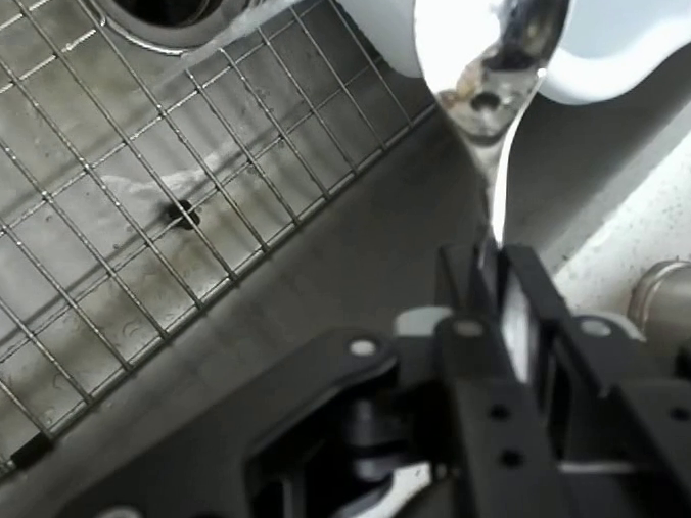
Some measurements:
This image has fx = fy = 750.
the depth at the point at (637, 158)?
33.1 cm
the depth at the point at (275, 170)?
48.2 cm
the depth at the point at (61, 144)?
42.3 cm
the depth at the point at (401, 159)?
51.0 cm
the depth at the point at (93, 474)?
39.9 cm
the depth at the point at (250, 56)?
46.8 cm
